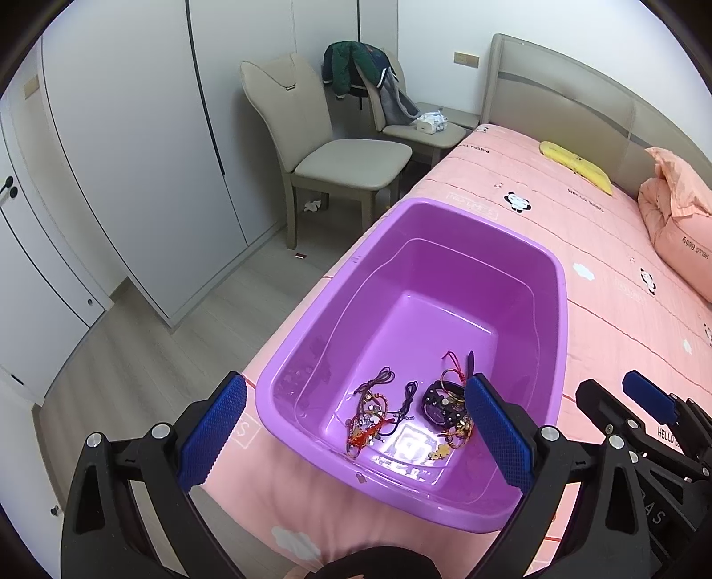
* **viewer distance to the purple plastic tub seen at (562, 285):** 0.275 m.
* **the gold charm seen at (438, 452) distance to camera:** 0.324 m.
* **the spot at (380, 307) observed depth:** 0.419 m.
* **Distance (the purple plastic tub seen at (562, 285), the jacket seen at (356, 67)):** 1.255 m.
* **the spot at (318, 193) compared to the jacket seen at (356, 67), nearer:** The jacket seen at (356, 67).
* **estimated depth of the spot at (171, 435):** 0.061 m.
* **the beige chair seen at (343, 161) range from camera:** 0.928 m.
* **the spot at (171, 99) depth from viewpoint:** 0.558 m.
